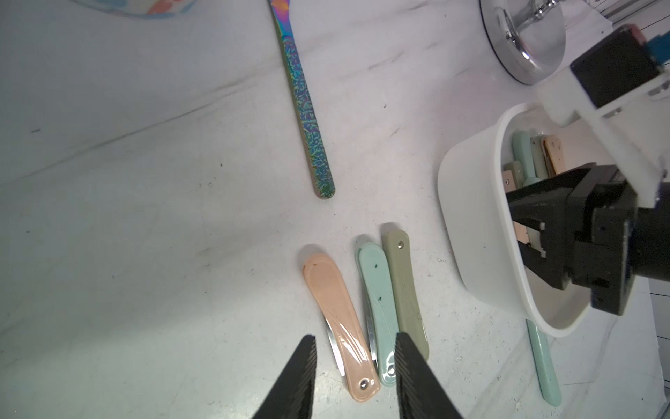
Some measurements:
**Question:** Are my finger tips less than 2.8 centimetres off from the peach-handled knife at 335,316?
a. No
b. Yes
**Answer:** a.

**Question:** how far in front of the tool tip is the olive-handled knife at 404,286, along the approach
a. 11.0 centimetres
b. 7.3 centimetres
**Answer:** b.

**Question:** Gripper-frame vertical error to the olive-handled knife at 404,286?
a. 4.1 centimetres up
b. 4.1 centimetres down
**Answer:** b.

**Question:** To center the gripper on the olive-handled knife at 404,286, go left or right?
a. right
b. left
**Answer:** a.

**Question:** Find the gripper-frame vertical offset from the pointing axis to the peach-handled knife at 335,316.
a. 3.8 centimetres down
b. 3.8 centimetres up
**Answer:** a.

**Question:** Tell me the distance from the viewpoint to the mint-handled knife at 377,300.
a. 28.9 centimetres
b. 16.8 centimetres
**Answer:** b.

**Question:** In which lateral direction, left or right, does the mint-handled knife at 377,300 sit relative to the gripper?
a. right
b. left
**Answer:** a.

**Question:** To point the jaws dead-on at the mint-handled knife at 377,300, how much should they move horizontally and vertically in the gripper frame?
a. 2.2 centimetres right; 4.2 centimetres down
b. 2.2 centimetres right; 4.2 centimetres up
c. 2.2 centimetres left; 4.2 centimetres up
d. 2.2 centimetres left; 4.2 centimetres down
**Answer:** a.

